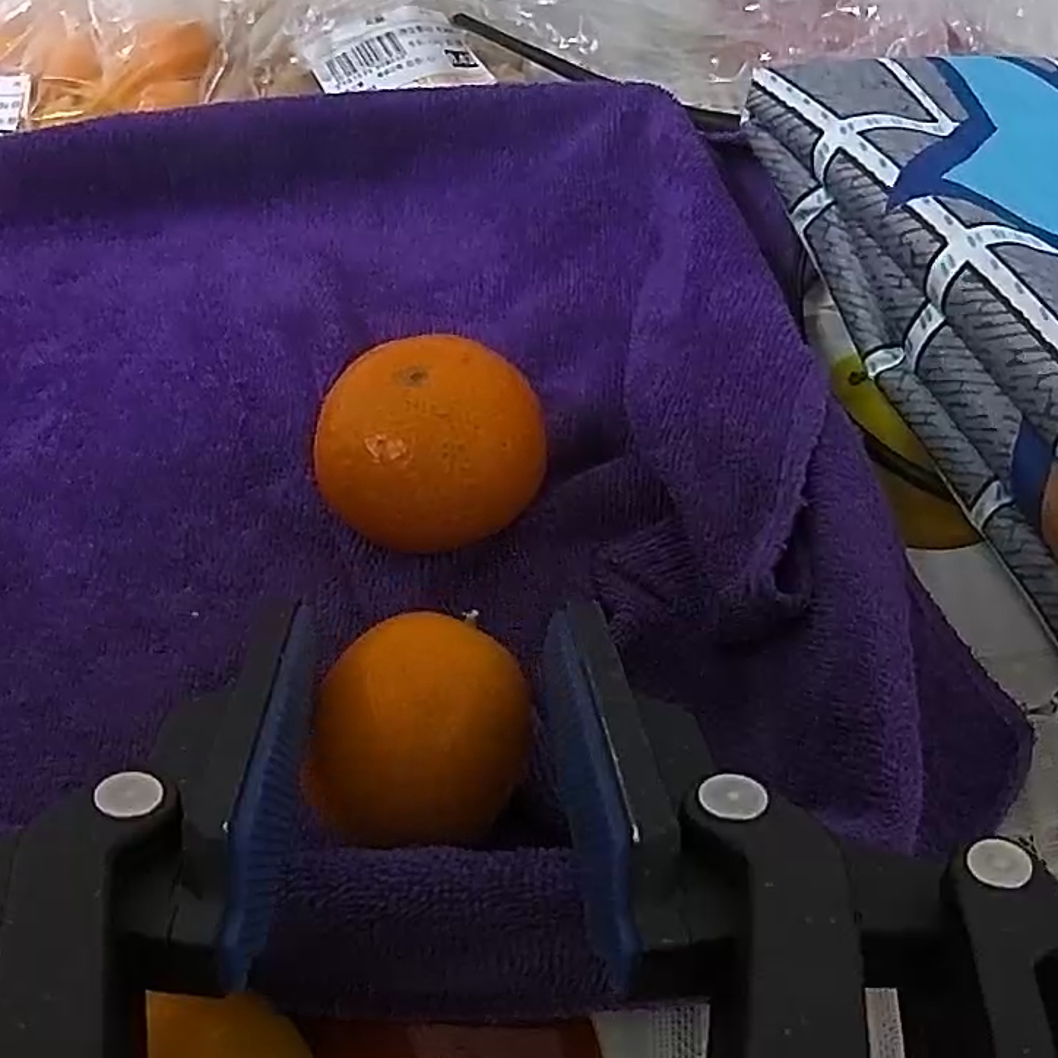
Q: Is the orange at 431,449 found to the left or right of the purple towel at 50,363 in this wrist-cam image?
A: right
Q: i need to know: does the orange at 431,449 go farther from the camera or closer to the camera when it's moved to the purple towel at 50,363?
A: farther
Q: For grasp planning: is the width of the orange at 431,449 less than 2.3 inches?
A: Yes
